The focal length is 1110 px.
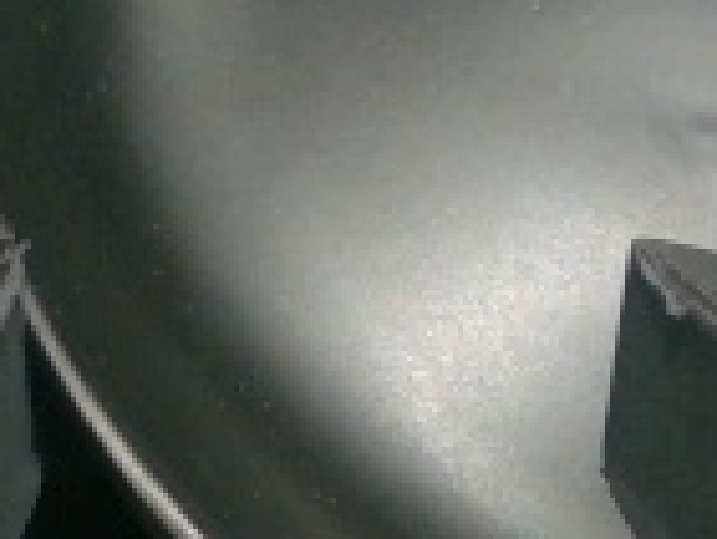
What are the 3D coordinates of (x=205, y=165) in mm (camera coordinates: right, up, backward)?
(-21, 14, -149)

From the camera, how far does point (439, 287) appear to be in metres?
0.157

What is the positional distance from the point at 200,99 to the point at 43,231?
50 mm

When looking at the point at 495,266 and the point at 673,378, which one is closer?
the point at 673,378

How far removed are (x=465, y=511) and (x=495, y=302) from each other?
38 mm

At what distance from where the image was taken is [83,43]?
0.142 meters

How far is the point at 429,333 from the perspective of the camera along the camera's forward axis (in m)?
0.150

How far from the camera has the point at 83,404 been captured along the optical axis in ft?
0.296

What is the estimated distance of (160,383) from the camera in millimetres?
116

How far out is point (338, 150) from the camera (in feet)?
0.540

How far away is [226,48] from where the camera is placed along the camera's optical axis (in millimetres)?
164

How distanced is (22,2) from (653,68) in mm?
113

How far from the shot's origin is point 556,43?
0.635 ft

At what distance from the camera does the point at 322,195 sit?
0.519 feet

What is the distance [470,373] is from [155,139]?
5.2 centimetres

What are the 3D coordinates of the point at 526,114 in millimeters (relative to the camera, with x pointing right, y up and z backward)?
(26, 25, -183)

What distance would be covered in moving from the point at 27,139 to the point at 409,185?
0.064m

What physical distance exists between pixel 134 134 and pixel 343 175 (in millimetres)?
34

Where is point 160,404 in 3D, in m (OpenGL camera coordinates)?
(-0.021, -0.014, -0.112)
